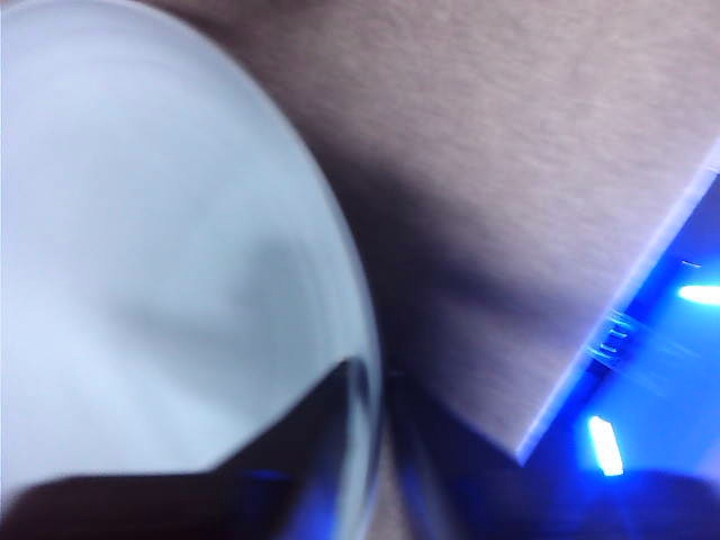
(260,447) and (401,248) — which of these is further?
(401,248)

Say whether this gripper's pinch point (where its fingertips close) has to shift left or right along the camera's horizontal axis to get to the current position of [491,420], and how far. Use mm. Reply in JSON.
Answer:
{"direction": "right", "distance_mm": 26}

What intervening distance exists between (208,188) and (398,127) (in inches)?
2.55

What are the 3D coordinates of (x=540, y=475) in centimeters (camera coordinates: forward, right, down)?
(8.2, 2.8, 3.3)

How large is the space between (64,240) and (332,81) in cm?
11.4

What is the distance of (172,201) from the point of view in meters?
0.173

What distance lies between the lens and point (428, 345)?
155 millimetres

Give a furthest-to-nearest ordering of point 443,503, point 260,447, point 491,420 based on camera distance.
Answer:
point 491,420
point 260,447
point 443,503

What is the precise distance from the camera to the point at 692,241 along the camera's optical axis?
138 mm

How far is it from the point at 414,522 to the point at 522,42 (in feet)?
0.420

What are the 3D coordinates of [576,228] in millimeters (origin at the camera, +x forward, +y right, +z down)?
(144, 58, -12)

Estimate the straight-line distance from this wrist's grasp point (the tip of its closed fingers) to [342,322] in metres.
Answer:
0.025

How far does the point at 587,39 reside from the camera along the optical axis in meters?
0.142

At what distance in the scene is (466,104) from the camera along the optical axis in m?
0.151

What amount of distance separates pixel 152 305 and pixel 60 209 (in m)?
0.050

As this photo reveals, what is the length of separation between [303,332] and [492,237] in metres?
0.064

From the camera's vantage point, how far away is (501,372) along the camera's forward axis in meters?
0.150

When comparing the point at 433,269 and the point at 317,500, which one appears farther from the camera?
the point at 433,269

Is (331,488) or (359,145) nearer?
(331,488)

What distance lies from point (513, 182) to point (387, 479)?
9.7cm

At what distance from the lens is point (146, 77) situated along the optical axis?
0.552 feet

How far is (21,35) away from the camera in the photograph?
0.182 meters

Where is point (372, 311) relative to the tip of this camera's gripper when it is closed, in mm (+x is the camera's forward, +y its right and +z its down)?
(25, 1, -14)

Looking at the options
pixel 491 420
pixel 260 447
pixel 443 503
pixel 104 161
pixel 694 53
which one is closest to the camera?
pixel 443 503

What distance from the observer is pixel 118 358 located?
18.4cm

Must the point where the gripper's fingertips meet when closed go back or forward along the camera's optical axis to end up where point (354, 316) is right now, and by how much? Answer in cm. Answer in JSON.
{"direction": "forward", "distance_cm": 2.0}

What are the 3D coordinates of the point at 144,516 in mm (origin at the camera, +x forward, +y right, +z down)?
(70, -31, 34)
